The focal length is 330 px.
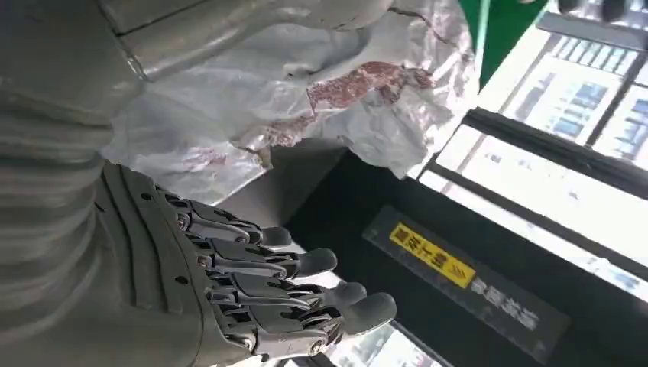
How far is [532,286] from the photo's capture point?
1.024 feet

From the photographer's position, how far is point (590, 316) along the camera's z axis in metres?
0.29

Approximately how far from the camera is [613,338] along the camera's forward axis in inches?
10.94

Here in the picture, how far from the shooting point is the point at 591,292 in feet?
0.97

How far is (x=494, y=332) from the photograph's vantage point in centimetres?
30.7

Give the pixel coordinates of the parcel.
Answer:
[306, 107]

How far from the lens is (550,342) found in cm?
28.9

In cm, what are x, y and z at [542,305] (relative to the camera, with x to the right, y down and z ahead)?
(20.2, 11.1, 30.3)

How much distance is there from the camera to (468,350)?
1.008ft

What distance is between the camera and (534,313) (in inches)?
11.90
